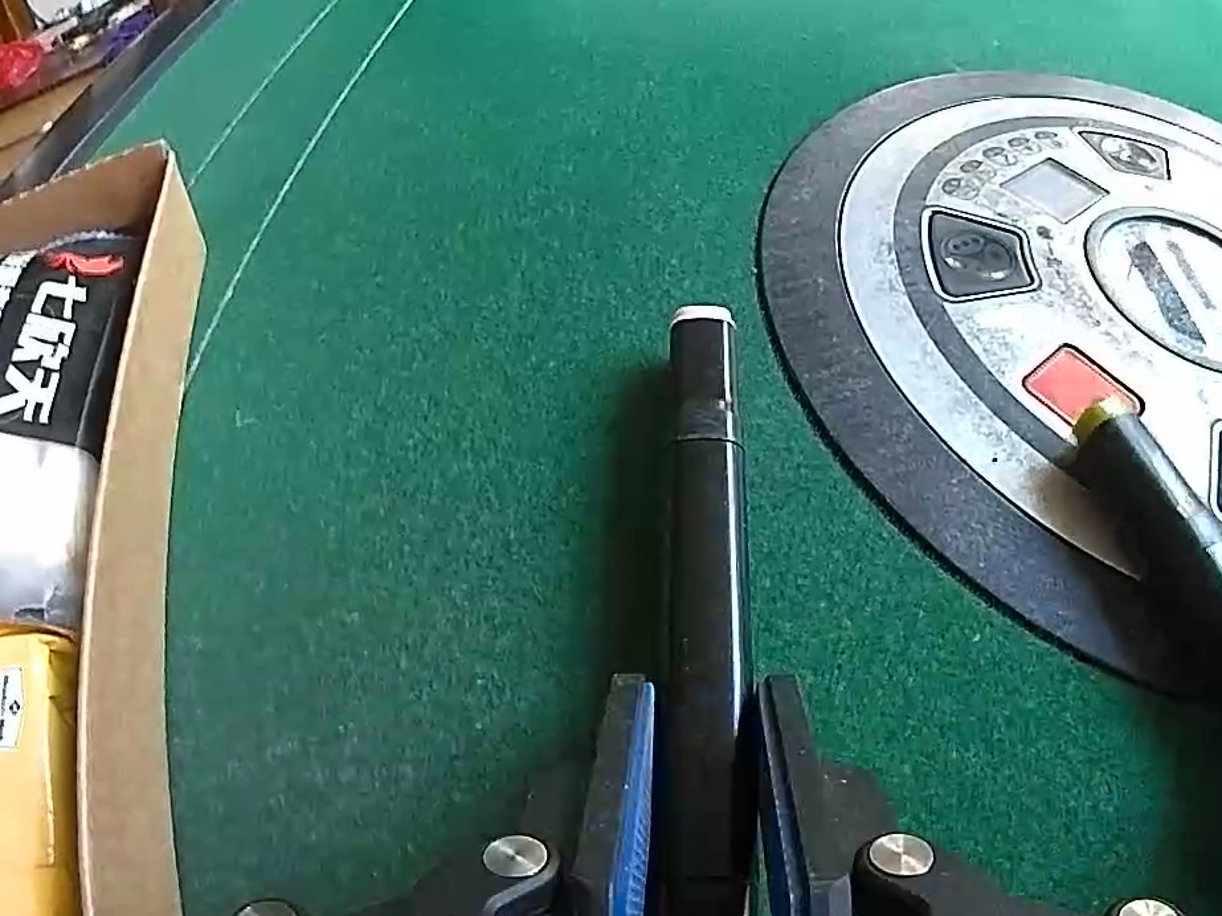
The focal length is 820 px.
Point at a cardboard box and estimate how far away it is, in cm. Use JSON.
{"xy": [130, 759], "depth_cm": 10.6}
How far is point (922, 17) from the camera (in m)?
0.276
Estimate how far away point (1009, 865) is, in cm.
11.5
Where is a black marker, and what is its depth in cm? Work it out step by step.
Position in the image: (705, 806)
Edges: (657, 718), (744, 718)
Size in pixels = 744 - 657 = 87 px
Actual size ≈ 1.2 cm
Distance from the camera = focal length × actual size / size in pixels = 820 × 1.2 / 87 = 11.3 cm
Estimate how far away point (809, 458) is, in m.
0.159
